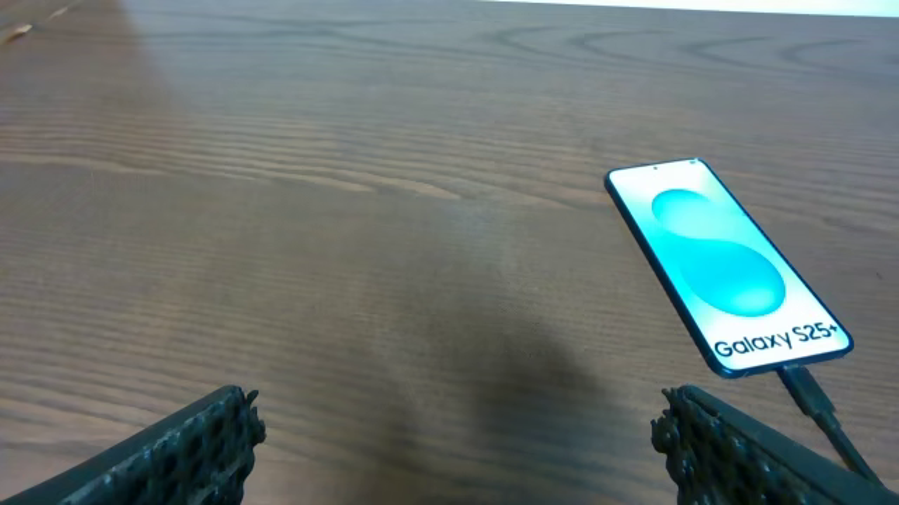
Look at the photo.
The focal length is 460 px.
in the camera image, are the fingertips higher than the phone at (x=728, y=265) No.
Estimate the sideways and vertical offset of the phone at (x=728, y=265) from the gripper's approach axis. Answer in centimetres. Right by 16 cm; down by 5 cm.
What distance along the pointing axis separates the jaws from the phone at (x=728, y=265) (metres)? 0.16 m.
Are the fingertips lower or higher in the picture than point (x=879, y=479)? Higher.
